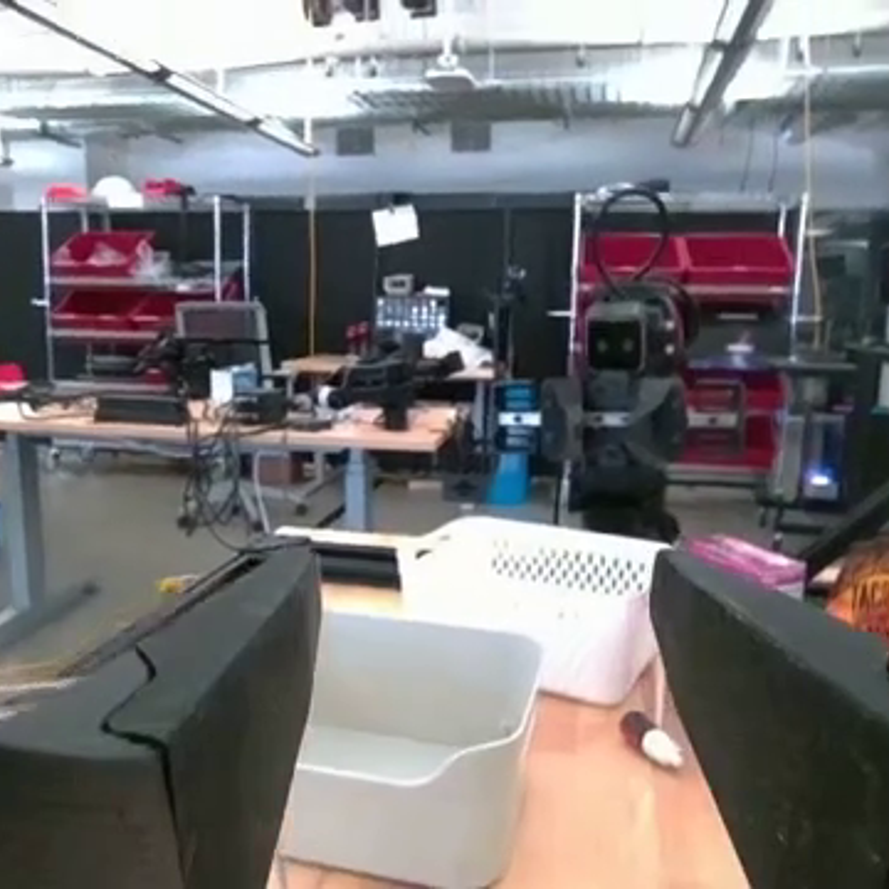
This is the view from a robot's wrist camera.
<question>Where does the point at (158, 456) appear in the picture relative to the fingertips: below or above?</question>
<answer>In the picture, the point at (158, 456) is above the fingertips.</answer>
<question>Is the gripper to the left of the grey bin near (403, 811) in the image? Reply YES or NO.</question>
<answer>NO.</answer>
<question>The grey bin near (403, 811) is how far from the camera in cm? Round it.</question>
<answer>Maybe 37 centimeters.</answer>
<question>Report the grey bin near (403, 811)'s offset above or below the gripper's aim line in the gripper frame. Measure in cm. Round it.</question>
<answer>23 centimeters down in the wrist view.</answer>
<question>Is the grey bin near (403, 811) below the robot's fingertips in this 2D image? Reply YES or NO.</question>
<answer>YES.</answer>
